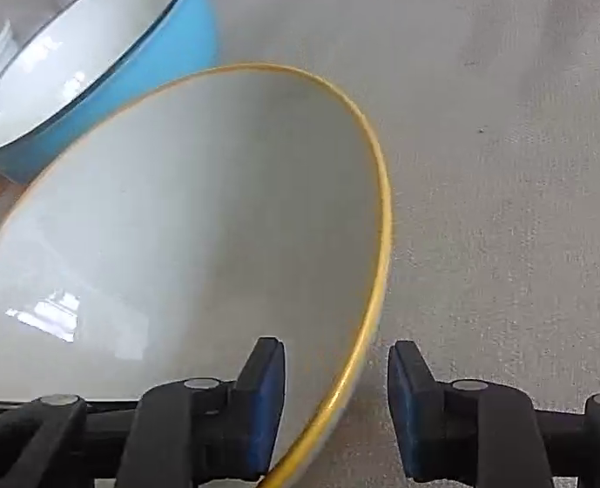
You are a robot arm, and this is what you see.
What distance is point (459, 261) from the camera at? 0.194 m
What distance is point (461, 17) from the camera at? 0.267 m
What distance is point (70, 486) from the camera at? 0.079 m
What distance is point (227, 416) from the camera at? 0.095 m
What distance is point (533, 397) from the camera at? 0.158 m
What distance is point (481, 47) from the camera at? 0.249 m
